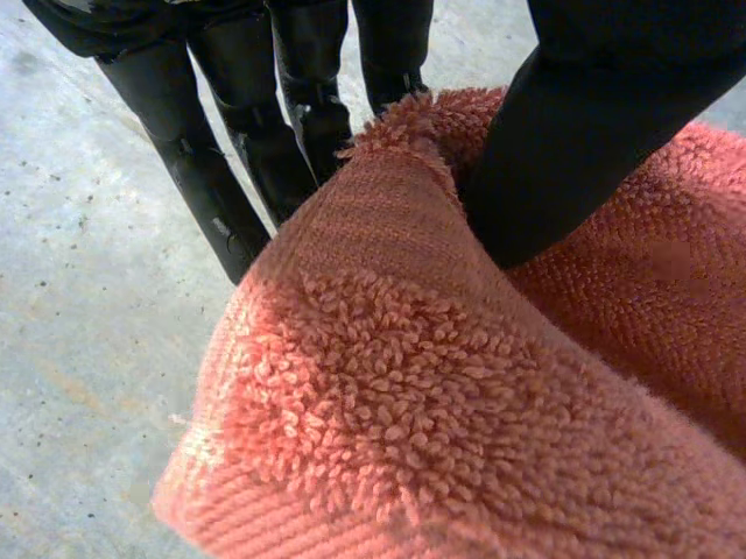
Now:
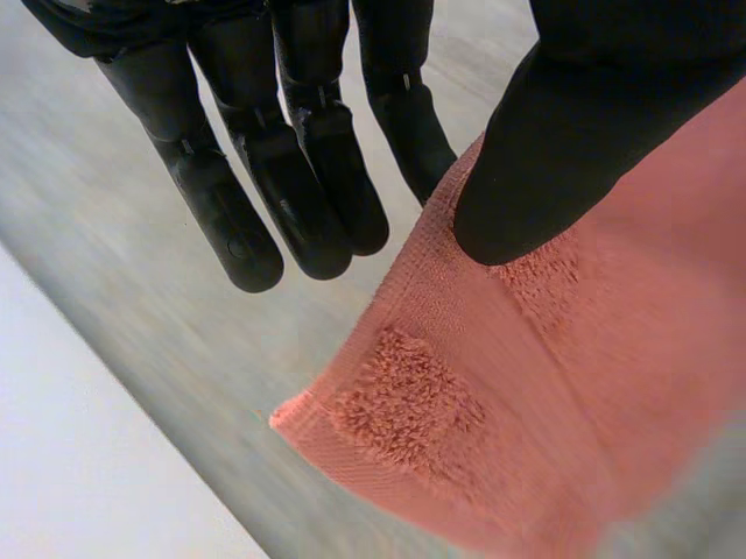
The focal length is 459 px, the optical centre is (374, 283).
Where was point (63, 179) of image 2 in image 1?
out of view
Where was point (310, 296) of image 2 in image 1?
[162, 444]
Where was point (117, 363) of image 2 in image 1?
out of view
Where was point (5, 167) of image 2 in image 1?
out of view
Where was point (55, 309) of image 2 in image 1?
out of view
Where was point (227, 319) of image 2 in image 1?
[79, 472]
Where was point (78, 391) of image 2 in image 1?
out of view
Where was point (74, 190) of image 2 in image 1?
out of view
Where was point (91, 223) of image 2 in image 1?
out of view
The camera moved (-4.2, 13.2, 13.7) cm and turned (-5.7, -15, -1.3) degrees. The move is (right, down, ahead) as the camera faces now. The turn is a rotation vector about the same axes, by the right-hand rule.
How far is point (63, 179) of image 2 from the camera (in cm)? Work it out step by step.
In image 1: out of view, so can't triangulate
Estimated depth ≈ 63.6 cm
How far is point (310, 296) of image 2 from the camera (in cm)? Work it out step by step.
In image 1: (162, 444)
Lens distortion: small
Corrected for the turn = (162, 444) rotated by (5.7, 15, 1.3) degrees = (296, 381)
Disparity in y = 381 - 296 = 85 px
Pixels from centre = 381 - 283 = 98 px
Depth = (focal length · move down - pixels from centre · move ahead) / disparity = (459 · 13.2 - 98 · 13.7) / 85 = (6058.8 - 1342.6) / 85 = 4716.2 / 85 = 55.5 cm
